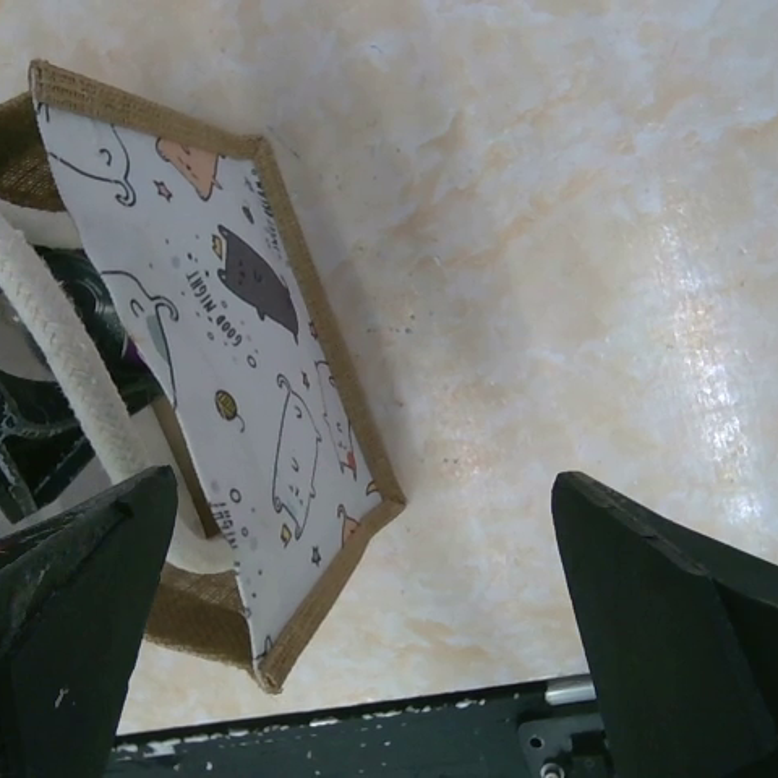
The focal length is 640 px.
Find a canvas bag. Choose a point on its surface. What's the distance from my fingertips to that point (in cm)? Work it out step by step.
Where the fingertips would meet: at (364, 480), depth ≈ 14.9 cm
Canvas bag: at (321, 493), depth ≈ 27.9 cm
Forward = object depth - fingertip depth = 27.9 - 14.9 = 13.0 cm
Right of the fingertips ≈ -2.2 cm
Down from the fingertips ≈ 2.3 cm
Straight-line distance = √(forward² + right² + down²) = √(13.0² + (-2.2)² + 2.3²) = 13.4 cm
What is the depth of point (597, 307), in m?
0.316
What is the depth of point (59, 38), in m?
0.352
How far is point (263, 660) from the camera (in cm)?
21.6
